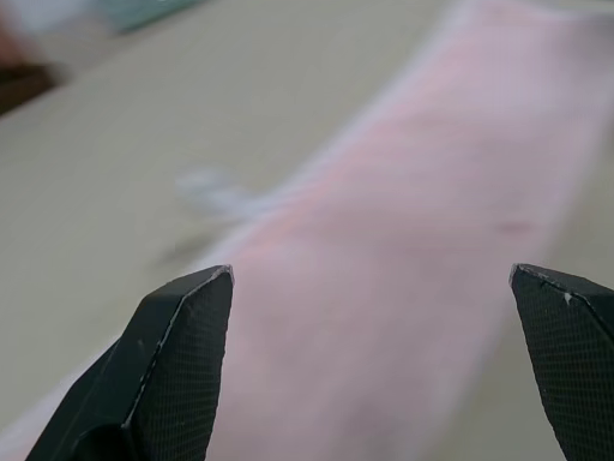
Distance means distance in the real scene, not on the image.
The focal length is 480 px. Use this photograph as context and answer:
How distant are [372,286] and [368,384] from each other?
41 millimetres

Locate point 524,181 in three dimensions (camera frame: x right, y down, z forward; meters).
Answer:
(0.098, -0.022, 0.209)

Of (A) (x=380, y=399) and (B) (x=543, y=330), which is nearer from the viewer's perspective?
(B) (x=543, y=330)

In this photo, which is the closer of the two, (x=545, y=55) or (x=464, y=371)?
(x=464, y=371)

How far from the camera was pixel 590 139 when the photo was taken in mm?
222

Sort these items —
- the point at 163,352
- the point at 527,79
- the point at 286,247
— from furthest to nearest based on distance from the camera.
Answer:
the point at 527,79, the point at 286,247, the point at 163,352

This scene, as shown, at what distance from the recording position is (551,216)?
0.192 meters

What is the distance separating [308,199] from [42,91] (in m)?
0.321

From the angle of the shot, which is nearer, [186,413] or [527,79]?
[186,413]

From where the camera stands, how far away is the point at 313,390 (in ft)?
0.518

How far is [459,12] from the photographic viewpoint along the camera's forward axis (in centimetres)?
35.9

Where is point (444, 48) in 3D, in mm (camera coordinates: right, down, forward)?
(93, -123, 319)

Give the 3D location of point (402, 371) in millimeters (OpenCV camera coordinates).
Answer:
(32, 47, 157)

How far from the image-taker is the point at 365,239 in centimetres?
20.3

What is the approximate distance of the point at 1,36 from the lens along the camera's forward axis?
16.55 inches

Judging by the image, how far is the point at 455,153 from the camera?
234 millimetres

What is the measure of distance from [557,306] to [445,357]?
0.081 m

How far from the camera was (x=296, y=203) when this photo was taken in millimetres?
229

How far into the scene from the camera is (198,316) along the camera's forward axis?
0.082 meters

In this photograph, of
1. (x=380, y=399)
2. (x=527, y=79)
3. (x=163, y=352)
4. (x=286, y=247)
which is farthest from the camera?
(x=527, y=79)

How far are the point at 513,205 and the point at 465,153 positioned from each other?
0.144ft

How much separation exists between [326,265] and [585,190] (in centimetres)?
11.7
